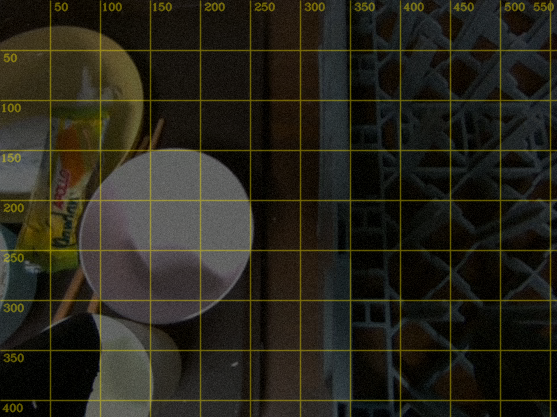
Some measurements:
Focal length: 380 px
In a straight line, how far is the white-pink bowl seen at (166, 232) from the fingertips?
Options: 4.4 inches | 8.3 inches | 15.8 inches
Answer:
8.3 inches
